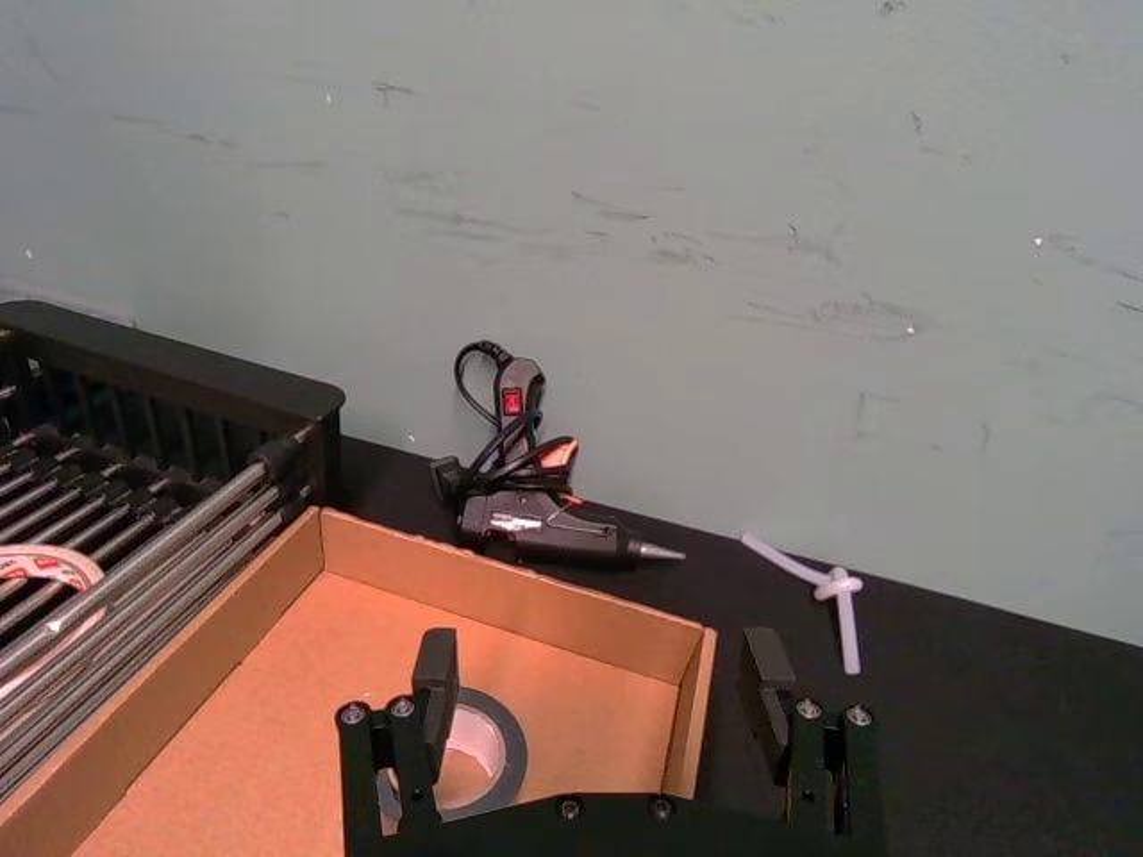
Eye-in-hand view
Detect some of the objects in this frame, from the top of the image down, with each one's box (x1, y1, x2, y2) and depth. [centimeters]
- black plastic crate: [0, 302, 345, 503]; 36.5 cm
- black soldering iron: [430, 341, 684, 568]; 38.0 cm
- metal rod: [29, 496, 105, 543]; 34.3 cm
- cardboard box: [0, 511, 714, 857]; 27.6 cm
- metal rod: [0, 512, 282, 800]; 22.6 cm
- white tape roll: [0, 545, 104, 700]; 32.0 cm
- gray tape roll: [377, 687, 527, 821]; 27.7 cm

